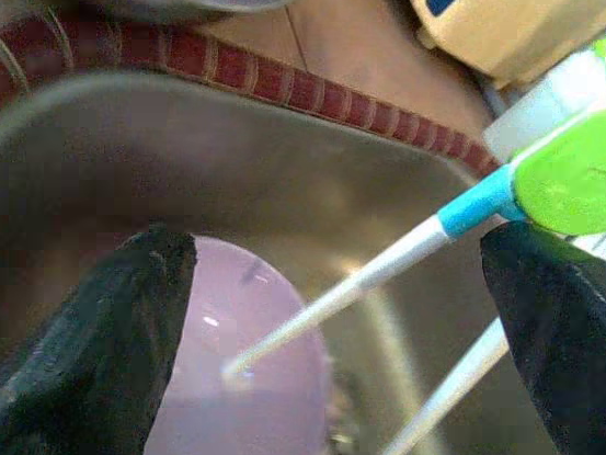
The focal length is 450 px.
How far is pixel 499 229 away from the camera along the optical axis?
0.313 feet

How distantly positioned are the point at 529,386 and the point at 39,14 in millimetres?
161

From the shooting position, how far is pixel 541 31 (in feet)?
0.951

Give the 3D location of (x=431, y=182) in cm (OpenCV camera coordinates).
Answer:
(8.6, -3.0, 29.4)

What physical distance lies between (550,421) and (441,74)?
291mm

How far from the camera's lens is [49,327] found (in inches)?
2.41

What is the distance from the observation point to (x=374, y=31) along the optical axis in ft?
0.919

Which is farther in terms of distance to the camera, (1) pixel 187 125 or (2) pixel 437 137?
(2) pixel 437 137

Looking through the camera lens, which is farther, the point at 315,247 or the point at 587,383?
the point at 315,247

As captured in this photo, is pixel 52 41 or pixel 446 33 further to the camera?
pixel 446 33

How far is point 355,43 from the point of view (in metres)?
0.257

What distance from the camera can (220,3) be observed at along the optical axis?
13.6 cm

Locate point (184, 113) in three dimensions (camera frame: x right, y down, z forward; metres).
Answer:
(-0.051, -0.049, 0.186)

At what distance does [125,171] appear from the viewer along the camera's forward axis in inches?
7.57

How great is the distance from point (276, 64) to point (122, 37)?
71 millimetres

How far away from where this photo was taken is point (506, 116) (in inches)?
11.84

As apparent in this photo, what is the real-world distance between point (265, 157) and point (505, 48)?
0.194 metres
